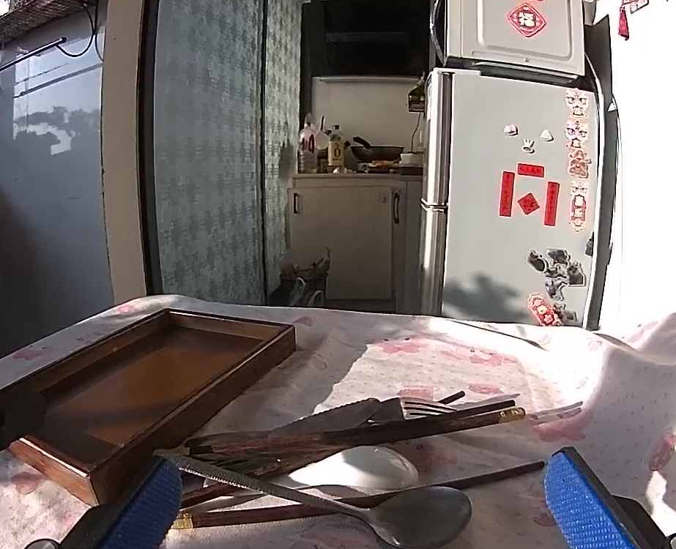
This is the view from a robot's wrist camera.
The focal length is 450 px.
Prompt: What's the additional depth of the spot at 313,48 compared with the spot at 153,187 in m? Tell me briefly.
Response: Estimated 1.493 meters.

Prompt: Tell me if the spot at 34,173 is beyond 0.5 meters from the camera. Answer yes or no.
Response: yes

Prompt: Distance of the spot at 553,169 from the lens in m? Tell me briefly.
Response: Looks like 0.905 meters.

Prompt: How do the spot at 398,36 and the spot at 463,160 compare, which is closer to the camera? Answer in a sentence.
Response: I'd say the spot at 463,160.

